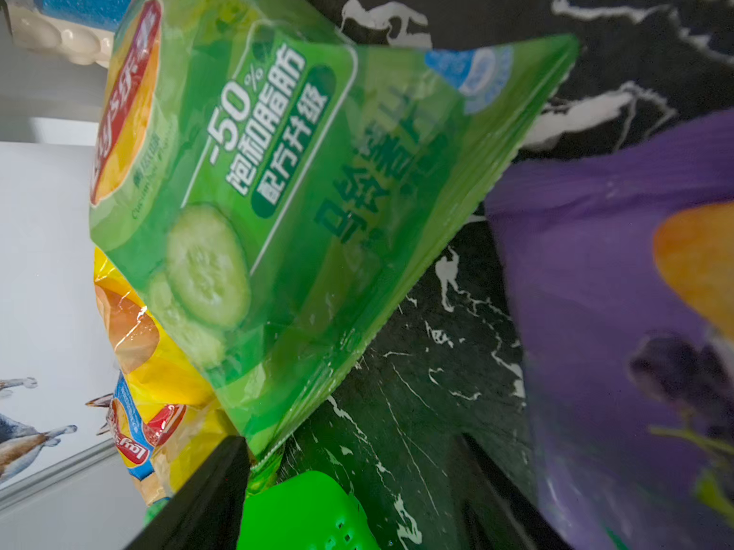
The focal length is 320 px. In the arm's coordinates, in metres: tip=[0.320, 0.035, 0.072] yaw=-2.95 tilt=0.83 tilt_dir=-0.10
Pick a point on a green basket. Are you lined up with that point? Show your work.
Green basket: pixel (302, 515)
Going straight down, the gripper lands at: (450, 374)
Error right in the image ≈ -0.058 m
Error up in the image ≈ -0.091 m
Image right, in the arm's axes = (cos(yaw), sin(yaw)) = (cos(-2.95), sin(-2.95)) = (-0.982, -0.190)
Image up, in the arm's axes = (-sin(yaw), cos(yaw)) = (0.190, -0.982)
Move = error right · image right + error up · image up = -0.058 · (-0.982, -0.190) + (-0.091) · (0.190, -0.982) = (0.040, 0.100) m
New position = tip + move = (0.320, 0.035) + (0.040, 0.100) = (0.360, 0.135) m
Distance to move = √(0.040² + 0.100²) = 0.108 m
Lined up (within 0.02 m)? 0.108 ≥ 0.02, so no
